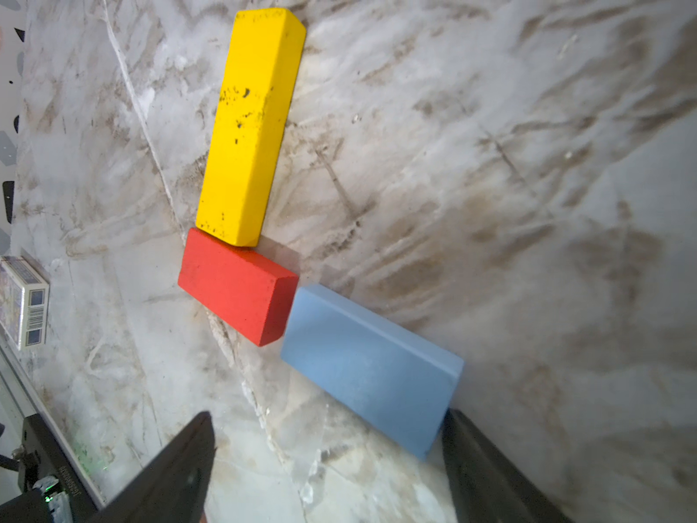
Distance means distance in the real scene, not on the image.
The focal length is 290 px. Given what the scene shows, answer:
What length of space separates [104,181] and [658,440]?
30.3cm

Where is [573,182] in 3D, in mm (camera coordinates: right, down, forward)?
(61, -20, 84)

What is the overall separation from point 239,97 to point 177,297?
0.363 ft

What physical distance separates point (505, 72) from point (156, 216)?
0.620ft

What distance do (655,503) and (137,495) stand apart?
0.12 metres

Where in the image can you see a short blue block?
[370,367]

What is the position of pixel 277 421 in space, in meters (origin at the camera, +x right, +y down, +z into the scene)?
(-0.033, 0.068, 0.134)

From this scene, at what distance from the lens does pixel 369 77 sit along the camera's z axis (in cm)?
11.0

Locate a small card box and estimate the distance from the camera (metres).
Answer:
(21, 308), 0.246 metres

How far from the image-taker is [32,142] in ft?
0.89

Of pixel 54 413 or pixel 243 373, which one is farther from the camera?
pixel 54 413

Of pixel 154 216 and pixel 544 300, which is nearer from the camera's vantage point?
pixel 544 300

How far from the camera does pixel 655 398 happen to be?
0.256 ft

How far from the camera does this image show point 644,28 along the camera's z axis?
0.254ft

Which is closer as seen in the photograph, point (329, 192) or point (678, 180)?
point (678, 180)

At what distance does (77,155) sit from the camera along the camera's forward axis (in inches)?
8.86

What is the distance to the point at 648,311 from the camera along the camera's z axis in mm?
78

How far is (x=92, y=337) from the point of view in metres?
0.22

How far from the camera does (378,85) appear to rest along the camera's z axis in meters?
0.11
